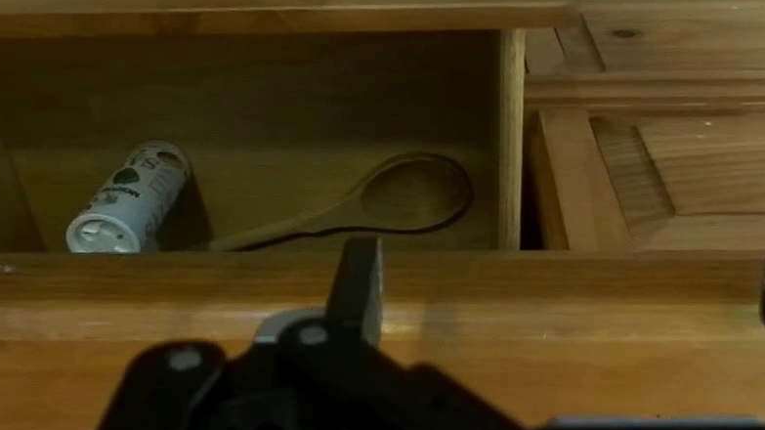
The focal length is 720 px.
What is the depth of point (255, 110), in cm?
46.0
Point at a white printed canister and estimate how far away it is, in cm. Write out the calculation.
Position in the image: (113, 226)
Edge pixels: (104, 182), (157, 227)
Apparent span = √((157 − 104)² + (227 − 182)²) = 70 px
Actual span ≈ 4.0 cm
Distance = focal length × actual span / apparent span = 720 × 4.0 / 70 = 41.1 cm
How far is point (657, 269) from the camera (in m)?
0.251
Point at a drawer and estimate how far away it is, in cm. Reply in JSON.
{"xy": [648, 182], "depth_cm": 40.1}
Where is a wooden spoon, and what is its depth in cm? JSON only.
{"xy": [409, 196], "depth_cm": 48.7}
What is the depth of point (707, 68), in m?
0.531
